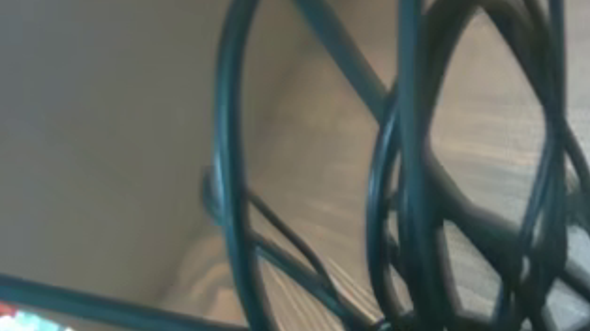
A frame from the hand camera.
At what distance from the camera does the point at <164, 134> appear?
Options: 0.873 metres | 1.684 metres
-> 0.873 metres
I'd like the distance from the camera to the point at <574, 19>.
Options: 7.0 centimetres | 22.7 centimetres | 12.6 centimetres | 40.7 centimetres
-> 40.7 centimetres
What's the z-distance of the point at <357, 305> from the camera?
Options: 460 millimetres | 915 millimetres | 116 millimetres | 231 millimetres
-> 460 millimetres
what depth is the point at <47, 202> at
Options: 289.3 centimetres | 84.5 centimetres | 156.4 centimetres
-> 84.5 centimetres
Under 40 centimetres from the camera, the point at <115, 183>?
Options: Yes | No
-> No
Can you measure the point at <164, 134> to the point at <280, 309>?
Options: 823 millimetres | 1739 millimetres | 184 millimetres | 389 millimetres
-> 389 millimetres
